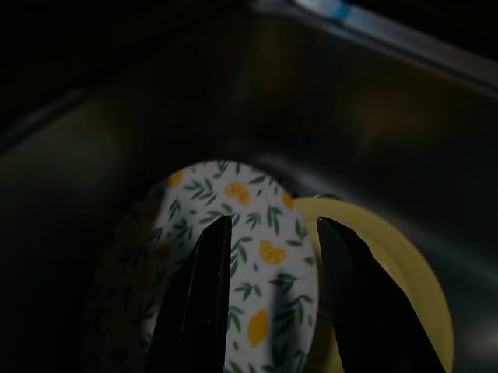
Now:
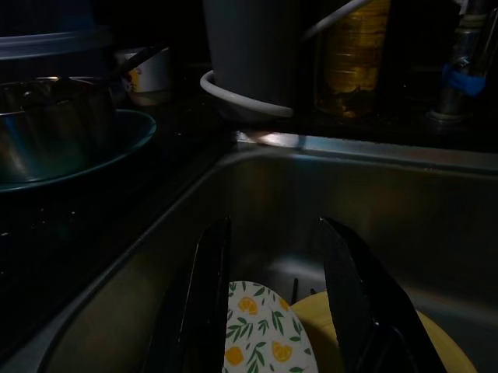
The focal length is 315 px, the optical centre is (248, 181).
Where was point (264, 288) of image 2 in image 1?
[265, 177]
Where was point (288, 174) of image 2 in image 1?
[313, 51]
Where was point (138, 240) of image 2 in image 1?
[110, 75]
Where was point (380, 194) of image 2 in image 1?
[413, 105]
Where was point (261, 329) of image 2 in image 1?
[249, 222]
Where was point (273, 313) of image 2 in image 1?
[270, 208]
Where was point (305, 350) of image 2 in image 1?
[305, 259]
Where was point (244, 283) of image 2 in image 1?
[239, 166]
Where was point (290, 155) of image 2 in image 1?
[325, 27]
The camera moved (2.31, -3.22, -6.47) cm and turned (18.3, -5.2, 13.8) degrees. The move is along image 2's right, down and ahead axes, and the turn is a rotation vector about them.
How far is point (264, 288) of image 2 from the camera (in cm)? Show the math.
In image 1: (265, 177)
Lens distortion: small
With the camera's turn undone = (265, 177) rotated by (-18.3, 5.2, -13.8) degrees = (306, 272)
Shift in x = 306 - 264 = 42 px
Pixels from centre = 306 - 248 = 58 px
Depth = (focal length * move right - pixels from centre * move ahead) / shift = (315 * 2.31 - 58 * (-6.47)) / 42 = (727.65 - (-375.26)) / 42 = 1102.91 / 42 = 26.3 cm
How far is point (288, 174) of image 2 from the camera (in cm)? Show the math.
In image 1: (313, 51)
Lens distortion: small
With the camera's turn undone = (313, 51) rotated by (-18.3, 5.2, -13.8) degrees = (317, 142)
Shift in y = 142 - 174 = -32 px
Pixels from centre = 142 - 181 = -39 px
Depth = (focal length * move down - pixels from centre * move ahead) / shift = (315 * (-3.22) - (-39) * (-6.47)) / (-32) = (-1014.3 - 252.33) / (-32) = -1266.63 / (-32) = 39.6 cm
